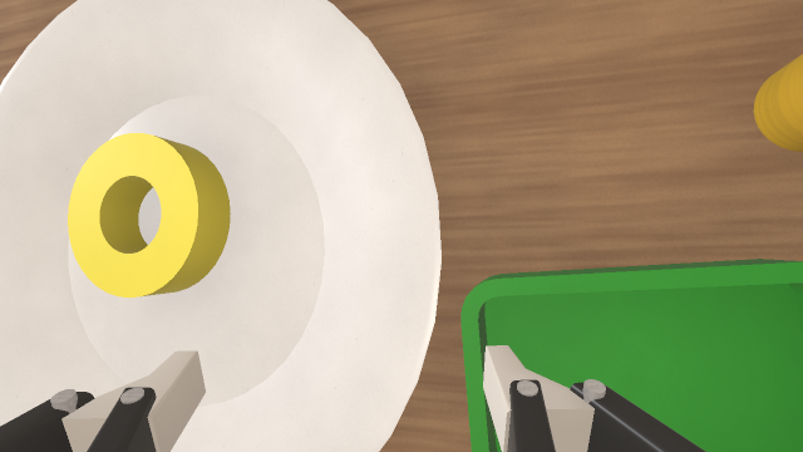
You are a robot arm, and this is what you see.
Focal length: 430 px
Do the fingers need to come up or go down in the wrist cam's view to aim at the surface at [111, 192]? Answer in a sentence.
It's up.
Is the surface at [111, 192] on the left or right of the gripper as seen in the photo? Tell me briefly.
Left, that's it.
How far ahead, along the approach direction, is the roll of tape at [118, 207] from the gripper fingers? Tell me briefly.
Around 8.5 cm to go.
How far to go forward till I'm level with the surface at [111, 192]? Tell me briefly.
Something like 8.1 cm.
Please find the distance between the plate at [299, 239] and the gripper's fingertips. Answer in a sentence.
It's 7.2 cm.
What's the left-right and up-down distance between where the gripper is pointing and the roll of tape? Answer in a sentence.
Correction is 10.7 cm left and 2.0 cm up.
How far would the fingers have to move in a straight line to touch the tray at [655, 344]? Tell me briefly.
Approximately 10.1 cm.
What distance along the pointing axis separates the jaws from the surface at [379, 244]? Answer in a sentence.
That'd be 4.8 cm.
